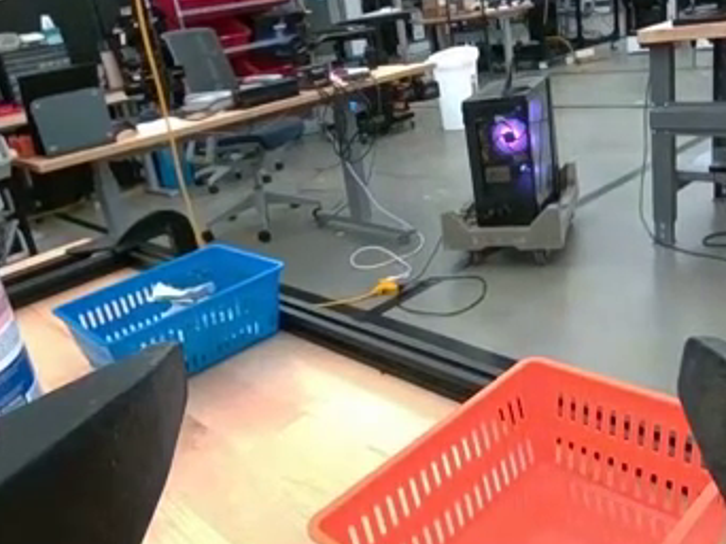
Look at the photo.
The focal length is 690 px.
What's the sideways correction so the jaws line up with the orange tray at [542, 519]?
a) 7.2 cm left b) 7.2 cm right
b

What's the sideways correction so the jaws line up with the blue tray at [198, 326]?
a) 13.4 cm right b) 13.4 cm left
b

In this wrist-cam shot, should you move up or down to point straight at the orange tray at [542, 519]?
a) up b) down
b

How far forward along the approach axis does the orange tray at [542, 519] sit relative to the gripper's fingertips?
a) 61.3 cm b) 8.1 cm c) 16.0 cm d) 31.3 cm
c

Tool tip moves 20 cm along its heading. Still short of the blue tray at [198, 326] afterwards?
a) No b) Yes
b

